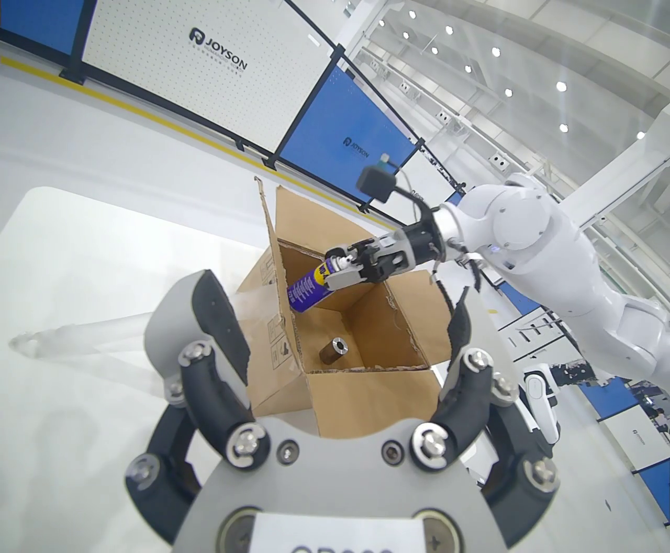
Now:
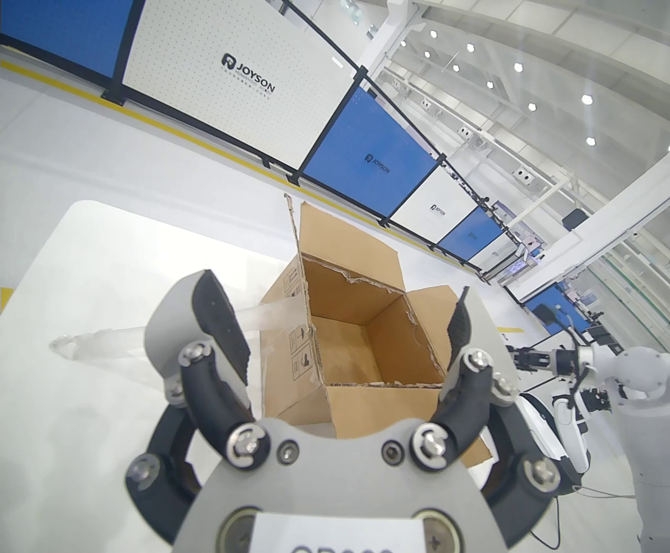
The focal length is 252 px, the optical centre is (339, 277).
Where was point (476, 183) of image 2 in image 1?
[454, 168]
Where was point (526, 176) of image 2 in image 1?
[502, 162]
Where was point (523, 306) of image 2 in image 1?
[497, 288]
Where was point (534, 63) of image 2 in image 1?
[511, 48]
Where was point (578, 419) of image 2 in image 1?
[548, 393]
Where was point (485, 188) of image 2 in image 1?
[462, 174]
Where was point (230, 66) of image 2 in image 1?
[199, 41]
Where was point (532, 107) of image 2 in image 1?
[508, 92]
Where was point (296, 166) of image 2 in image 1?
[272, 149]
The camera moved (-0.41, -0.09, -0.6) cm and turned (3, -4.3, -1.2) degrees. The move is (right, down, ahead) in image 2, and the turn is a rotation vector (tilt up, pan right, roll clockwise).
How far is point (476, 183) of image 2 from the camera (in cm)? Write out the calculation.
Match in image 1: (454, 168)
Lens distortion: small
Corrected for the turn = (454, 168) rotated by (-3, 4.3, 1.2) degrees = (477, 182)
Disparity in x = 477 − 476 = 1 px, too small to triangulate
Depth ≈ 566.2 cm
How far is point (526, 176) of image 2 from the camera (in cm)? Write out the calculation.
Match in image 1: (502, 162)
Lens distortion: too large to triangulate
Depth ≈ 537.8 cm
